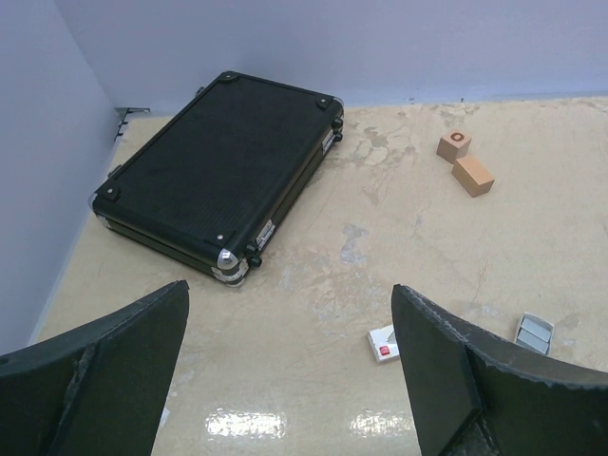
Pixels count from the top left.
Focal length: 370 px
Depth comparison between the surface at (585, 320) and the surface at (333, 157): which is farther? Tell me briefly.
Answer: The surface at (333, 157) is further.
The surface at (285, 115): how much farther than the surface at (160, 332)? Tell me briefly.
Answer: It's 0.378 metres farther away.
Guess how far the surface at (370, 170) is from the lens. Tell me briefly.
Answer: 0.514 metres.
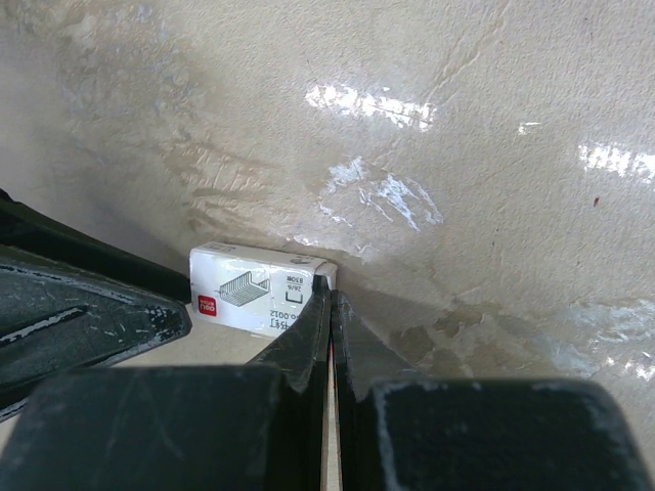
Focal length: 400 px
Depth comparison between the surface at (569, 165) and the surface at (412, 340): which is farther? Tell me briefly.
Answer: The surface at (412, 340) is further.
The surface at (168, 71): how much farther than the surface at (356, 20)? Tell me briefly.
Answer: It's 0.037 metres farther away.
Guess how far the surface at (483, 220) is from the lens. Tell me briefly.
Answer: 0.134 metres.
